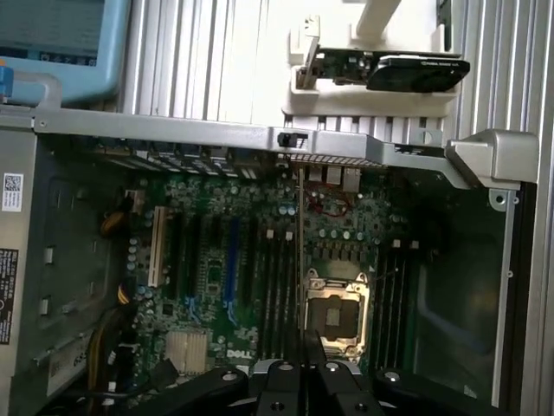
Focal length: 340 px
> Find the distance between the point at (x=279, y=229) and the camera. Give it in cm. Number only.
37.7
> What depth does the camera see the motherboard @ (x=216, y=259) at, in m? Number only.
0.378
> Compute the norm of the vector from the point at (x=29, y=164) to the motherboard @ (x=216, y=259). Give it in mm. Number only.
200
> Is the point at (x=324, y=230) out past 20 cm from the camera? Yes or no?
yes
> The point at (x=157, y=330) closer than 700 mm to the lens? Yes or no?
yes
